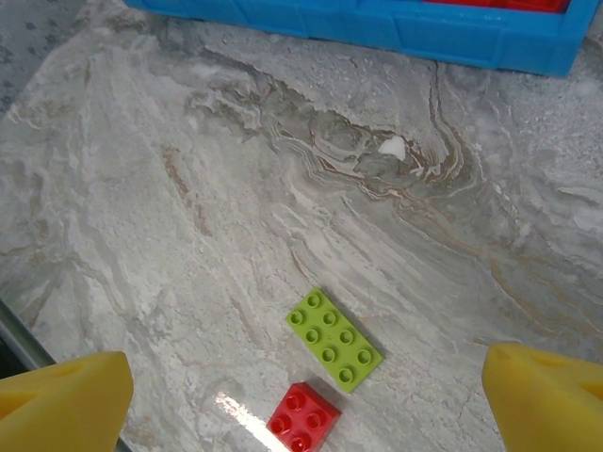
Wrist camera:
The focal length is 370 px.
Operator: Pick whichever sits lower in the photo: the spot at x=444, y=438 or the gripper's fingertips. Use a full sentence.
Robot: The spot at x=444, y=438 is lower in the photo.
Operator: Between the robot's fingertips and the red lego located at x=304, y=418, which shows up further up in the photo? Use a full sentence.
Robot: The robot's fingertips are further up in the photo.
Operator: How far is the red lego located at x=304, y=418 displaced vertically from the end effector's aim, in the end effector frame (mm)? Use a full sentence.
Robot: In the gripper's frame, the red lego located at x=304, y=418's up/down displacement from the approach line is 122 millimeters down.
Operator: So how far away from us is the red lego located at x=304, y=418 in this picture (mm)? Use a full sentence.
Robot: The red lego located at x=304, y=418 appears at a camera distance of 215 millimeters.
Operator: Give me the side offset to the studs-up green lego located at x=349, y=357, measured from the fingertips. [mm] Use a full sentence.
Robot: For the fingers to line up with the studs-up green lego located at x=349, y=357, the hand should shift 28 millimeters right.
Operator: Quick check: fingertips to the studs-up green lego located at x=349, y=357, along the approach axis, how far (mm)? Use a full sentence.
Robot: Looking down the gripper's axis, the fingertips are behind the studs-up green lego located at x=349, y=357 by 102 millimeters.
